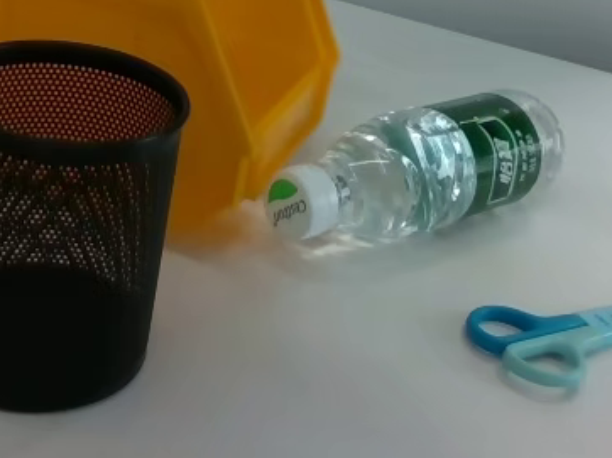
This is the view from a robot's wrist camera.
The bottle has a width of 5.9 cm.
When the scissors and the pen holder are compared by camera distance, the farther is the scissors.
